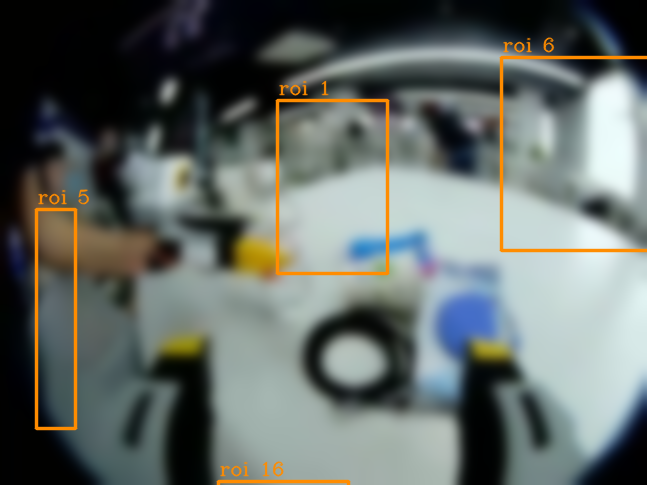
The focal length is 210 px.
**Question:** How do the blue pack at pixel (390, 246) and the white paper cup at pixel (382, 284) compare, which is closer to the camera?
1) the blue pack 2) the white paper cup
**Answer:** 2

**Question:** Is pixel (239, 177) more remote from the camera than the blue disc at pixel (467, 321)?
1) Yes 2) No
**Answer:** 1

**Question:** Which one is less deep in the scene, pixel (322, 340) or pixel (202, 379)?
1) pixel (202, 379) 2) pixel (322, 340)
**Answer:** 1

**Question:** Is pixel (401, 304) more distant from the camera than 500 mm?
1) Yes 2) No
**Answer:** 2

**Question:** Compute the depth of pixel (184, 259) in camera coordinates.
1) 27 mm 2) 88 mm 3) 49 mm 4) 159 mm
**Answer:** 4

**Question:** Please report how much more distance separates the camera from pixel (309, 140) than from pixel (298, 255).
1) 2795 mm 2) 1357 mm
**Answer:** 1

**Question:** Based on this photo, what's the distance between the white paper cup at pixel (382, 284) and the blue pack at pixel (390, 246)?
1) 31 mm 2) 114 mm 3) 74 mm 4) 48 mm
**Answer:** 2

